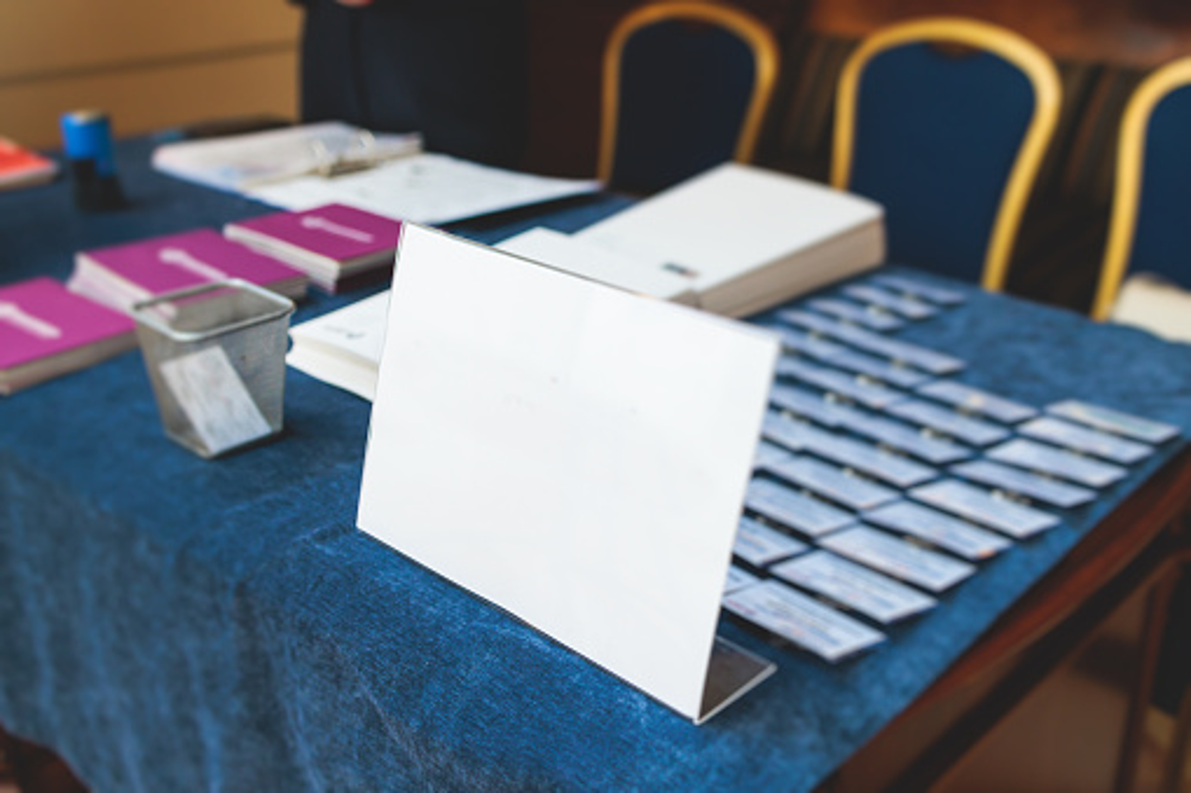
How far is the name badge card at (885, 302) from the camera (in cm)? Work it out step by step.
Endpoints: (845, 286), (932, 315)
Physical span: about 10.4 cm
Span in pixels = sqrt((932 - 845)^2 + (315 - 286)^2) = 92 px
Focal length: about 1080 px
Distance = focal length * physical span / span in pixels = 1080 * 10.4 / 92 = 122.1 cm
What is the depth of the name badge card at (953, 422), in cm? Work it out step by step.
Endpoints: (891, 403), (998, 441)
Physical span: about 9.8 cm
Span in pixels = sqrt((998 - 891)^2 + (441 - 403)^2) = 114 px
Distance = focal length * physical span / span in pixels = 1080 * 9.8 / 114 = 92.8 cm
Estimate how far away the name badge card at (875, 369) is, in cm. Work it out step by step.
Endpoints: (826, 348), (927, 382)
Physical span: about 10.3 cm
Span in pixels = sqrt((927 - 826)^2 + (382 - 348)^2) = 107 px
Distance = focal length * physical span / span in pixels = 1080 * 10.3 / 107 = 104.0 cm
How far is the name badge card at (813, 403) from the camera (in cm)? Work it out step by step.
Endpoints: (770, 391), (847, 420)
Physical span: about 7.2 cm
Span in pixels = sqrt((847 - 770)^2 + (420 - 391)^2) = 82 px
Distance = focal length * physical span / span in pixels = 1080 * 7.2 / 82 = 94.8 cm
